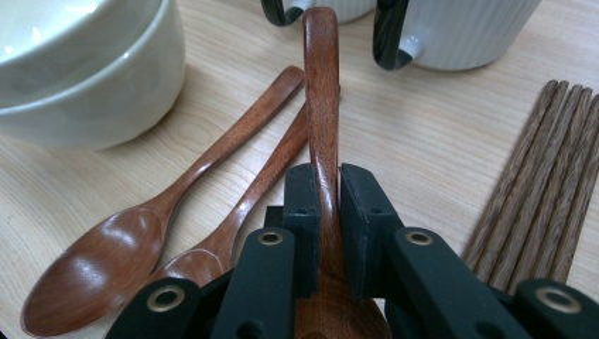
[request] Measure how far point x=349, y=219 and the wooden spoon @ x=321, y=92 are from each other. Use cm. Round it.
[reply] That's roughly 5 cm.
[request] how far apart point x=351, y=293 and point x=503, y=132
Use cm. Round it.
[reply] 14 cm
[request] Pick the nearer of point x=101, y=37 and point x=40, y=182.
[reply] Going with point x=101, y=37.
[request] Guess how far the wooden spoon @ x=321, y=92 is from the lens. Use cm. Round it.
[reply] About 11 cm from the camera.
